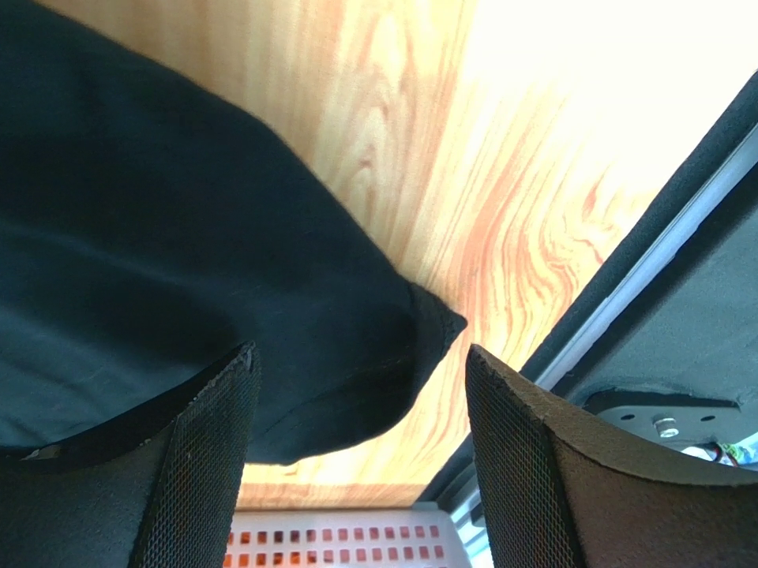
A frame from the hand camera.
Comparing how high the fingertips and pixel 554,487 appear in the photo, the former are higher.
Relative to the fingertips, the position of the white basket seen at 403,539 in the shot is lower.
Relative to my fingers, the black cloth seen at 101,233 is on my left.
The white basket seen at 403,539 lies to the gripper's right.
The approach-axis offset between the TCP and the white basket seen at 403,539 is 0.3 in.
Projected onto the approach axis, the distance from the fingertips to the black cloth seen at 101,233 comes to 0.3 in.
